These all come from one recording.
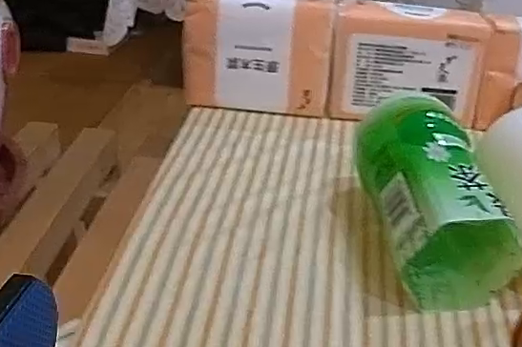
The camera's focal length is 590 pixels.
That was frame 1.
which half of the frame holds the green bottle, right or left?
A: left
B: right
B: right
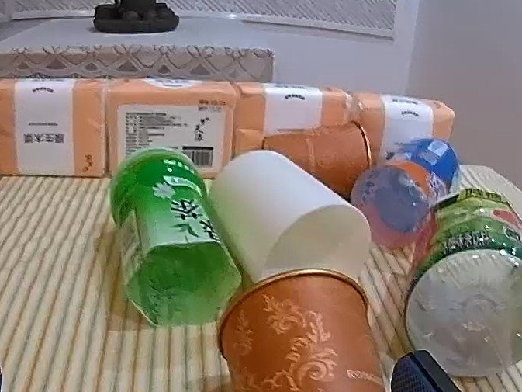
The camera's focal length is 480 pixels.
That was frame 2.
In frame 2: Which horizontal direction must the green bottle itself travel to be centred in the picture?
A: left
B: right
B: right
